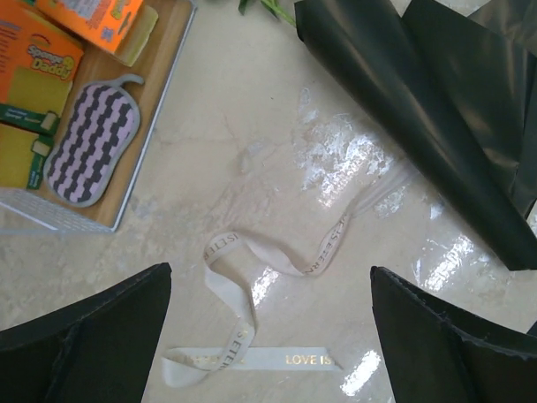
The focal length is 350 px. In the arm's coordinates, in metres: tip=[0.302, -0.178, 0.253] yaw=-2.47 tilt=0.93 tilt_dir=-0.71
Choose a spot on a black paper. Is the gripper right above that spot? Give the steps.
Black paper: pixel (457, 92)
Where the gripper would land: (328, 251)
Gap right in the picture ≈ 0.134 m
Gap up in the picture ≈ 0.163 m
Picture right, in the arm's axes = (cos(yaw), sin(yaw)) = (cos(-2.47), sin(-2.47)) = (-0.783, -0.622)
Picture up, in the arm's axes = (-sin(yaw), cos(yaw)) = (0.622, -0.783)
Move = gap right · picture right + gap up · picture up = 0.134 · (-0.783, -0.622) + 0.163 · (0.622, -0.783) = (-0.004, -0.211) m
Target = tip + move = (0.302, -0.178) + (-0.004, -0.211) = (0.298, -0.389) m
Length of the move = √((-0.004)² + (-0.211)²) = 0.211 m
Lined up (within 0.02 m)? 0.211 ≥ 0.02, so no
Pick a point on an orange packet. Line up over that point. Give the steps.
Orange packet: pixel (102, 22)
Where the gripper would land: (328, 251)
Gap right in the picture ≈ -0.239 m
Gap up in the picture ≈ 0.249 m
Picture right, in the arm's axes = (cos(yaw), sin(yaw)) = (cos(-2.47), sin(-2.47)) = (-0.783, -0.622)
Picture up, in the arm's axes = (-sin(yaw), cos(yaw)) = (0.622, -0.783)
Move = gap right · picture right + gap up · picture up = -0.239 · (-0.783, -0.622) + 0.249 · (0.622, -0.783) = (0.342, -0.046) m
Target = tip + move = (0.302, -0.178) + (0.342, -0.046) = (0.644, -0.224) m
Length of the move = √(0.342² + (-0.046)²) = 0.345 m
Lined up before moving (within 0.02 m)? 0.345 ≥ 0.02, so no
